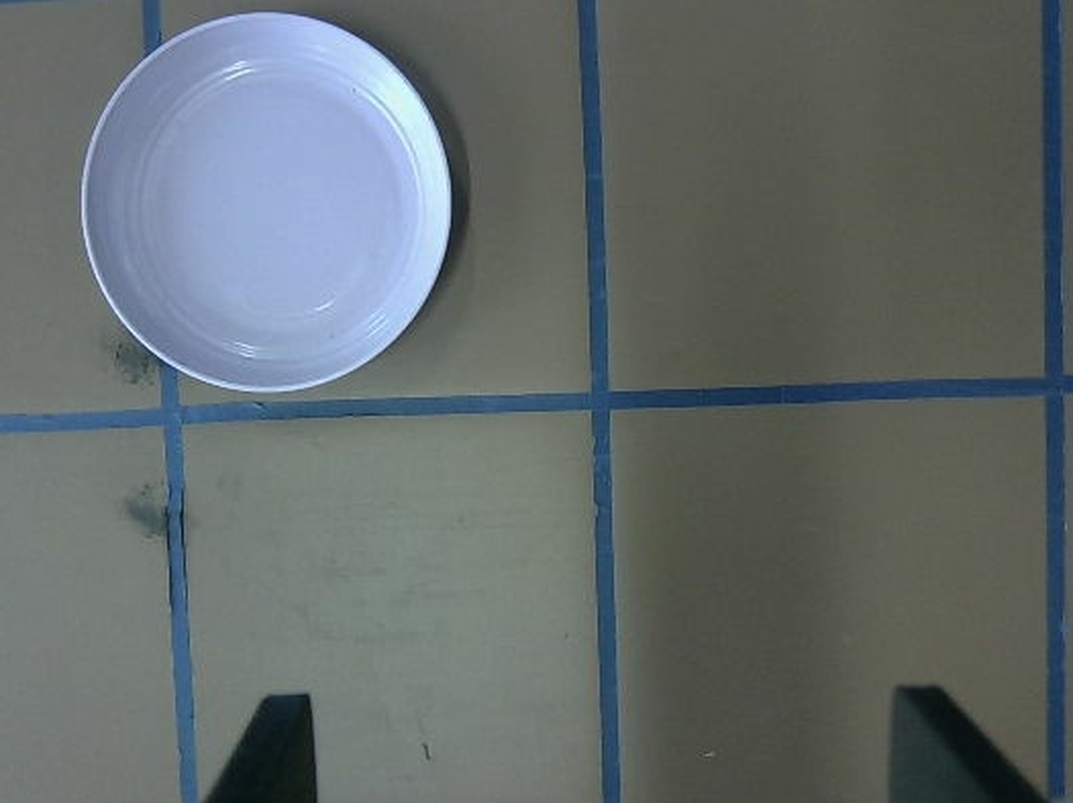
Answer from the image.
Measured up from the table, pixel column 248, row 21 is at 2.6 centimeters.
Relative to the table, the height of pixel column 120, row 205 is 1.6 centimeters.
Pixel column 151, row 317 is 1.8 centimeters above the table.
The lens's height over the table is 51.8 centimeters.
